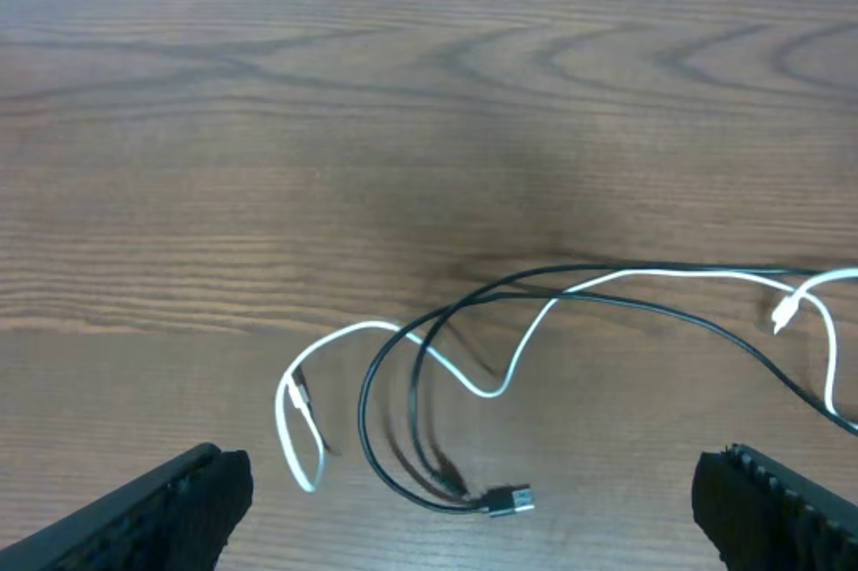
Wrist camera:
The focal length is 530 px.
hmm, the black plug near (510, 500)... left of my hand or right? Right.
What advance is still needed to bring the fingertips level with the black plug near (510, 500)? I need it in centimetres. About 17.9 centimetres.
